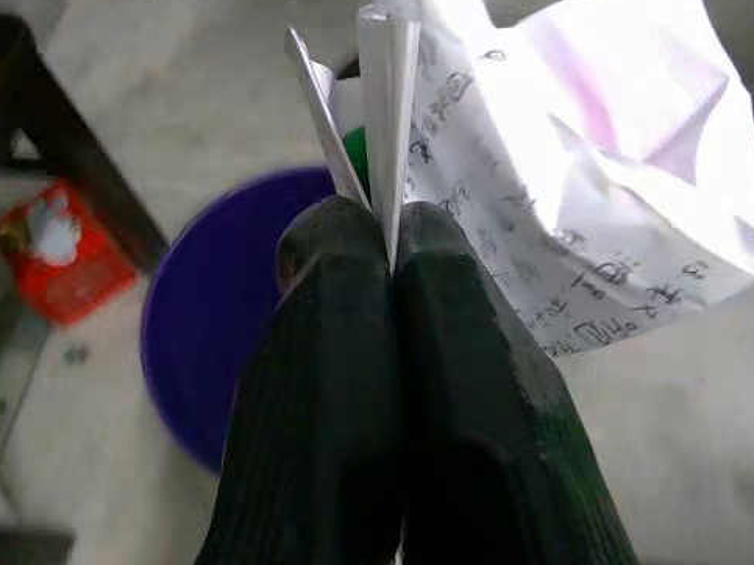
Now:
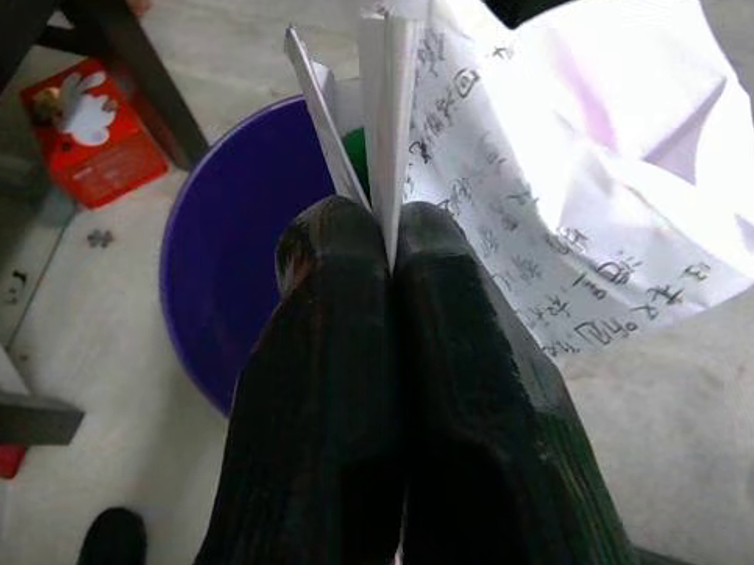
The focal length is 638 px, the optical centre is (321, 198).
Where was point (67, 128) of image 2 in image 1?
[37, 252]
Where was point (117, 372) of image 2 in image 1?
[105, 485]
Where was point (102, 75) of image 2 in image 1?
[65, 200]
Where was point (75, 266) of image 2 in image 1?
[54, 385]
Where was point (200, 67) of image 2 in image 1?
[156, 180]
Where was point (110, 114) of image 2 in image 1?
[76, 234]
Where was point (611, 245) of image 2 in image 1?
moved
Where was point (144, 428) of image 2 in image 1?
[138, 539]
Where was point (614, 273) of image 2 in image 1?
moved
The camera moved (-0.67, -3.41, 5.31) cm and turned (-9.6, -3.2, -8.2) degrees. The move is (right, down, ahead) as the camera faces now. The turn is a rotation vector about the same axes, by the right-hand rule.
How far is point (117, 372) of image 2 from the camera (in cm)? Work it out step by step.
Same point in image 1: (105, 485)
Lens distortion: small
Without the rotation = (105, 485) rotated by (9.6, 3.2, 8.2) degrees = (126, 333)
Shift in y = 333 - 372 = -39 px
Pixels from centre = 333 - 198 = 135 px
Depth = (focal length * move down - pixels from centre * move ahead) / shift = (638 * (-3.41) - 135 * 5.31) / (-39) = (-2175.58 - 716.85) / (-39) = -2892.43 / (-39) = 74.2 cm
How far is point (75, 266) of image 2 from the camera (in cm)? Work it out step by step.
Same point in image 1: (54, 385)
Lens distortion: small
Without the rotation = (54, 385) rotated by (9.6, 3.2, 8.2) degrees = (87, 236)
Shift in y = 236 - 266 = -30 px
Pixels from centre = 236 - 198 = 38 px
Depth = (focal length * move down - pixels from centre * move ahead) / shift = (638 * (-3.41) - 38 * 5.31) / (-30) = (-2175.58 - 201.78) / (-30) = -2377.36 / (-30) = 79.2 cm
